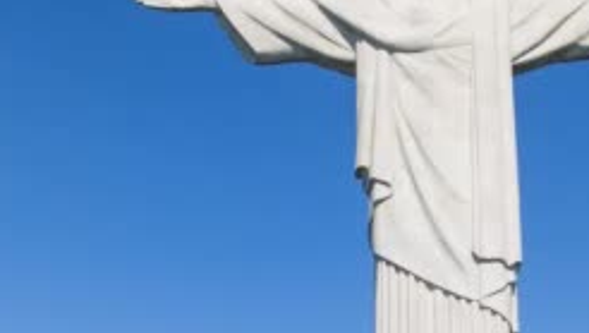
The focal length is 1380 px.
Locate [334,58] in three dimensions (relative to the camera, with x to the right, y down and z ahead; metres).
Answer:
(0.46, -1.25, 16.00)

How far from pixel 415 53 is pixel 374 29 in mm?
542

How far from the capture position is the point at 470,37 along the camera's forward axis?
15581 millimetres

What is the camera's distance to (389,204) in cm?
1506

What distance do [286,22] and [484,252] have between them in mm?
3613

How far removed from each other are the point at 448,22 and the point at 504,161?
1.74 m

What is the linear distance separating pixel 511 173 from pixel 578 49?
193 cm

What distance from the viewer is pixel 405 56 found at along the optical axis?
15.6 meters

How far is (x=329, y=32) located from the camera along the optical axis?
52.5ft

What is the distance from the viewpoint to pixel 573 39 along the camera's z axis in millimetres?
15887

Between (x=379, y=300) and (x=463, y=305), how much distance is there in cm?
92

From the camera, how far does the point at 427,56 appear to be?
15.5 m

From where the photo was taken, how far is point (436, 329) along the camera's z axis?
572 inches

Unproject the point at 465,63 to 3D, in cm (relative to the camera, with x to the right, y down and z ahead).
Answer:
(193, -116, 1548)

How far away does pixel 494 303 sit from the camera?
1457 cm

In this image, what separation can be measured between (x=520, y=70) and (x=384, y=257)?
9.45ft

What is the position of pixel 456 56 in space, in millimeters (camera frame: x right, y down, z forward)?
(1820, -1246, 15518)

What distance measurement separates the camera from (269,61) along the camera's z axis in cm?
1621
